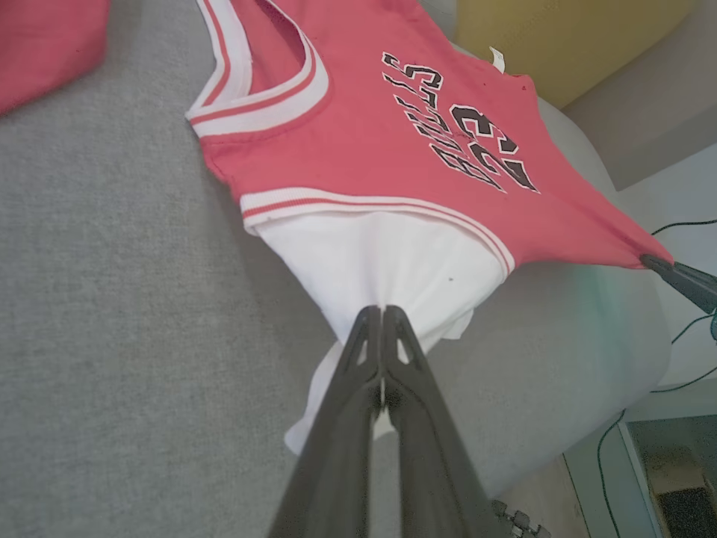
In terms of distance to the camera, between the point at [78, 91] and the point at [305, 26] the larger belongs to the point at [305, 26].
Looking at the point at [545, 93] and the point at [537, 172], the camera sits closer to the point at [537, 172].
Along the camera's viewing axis, the point at [146, 312] is 15.8cm out.
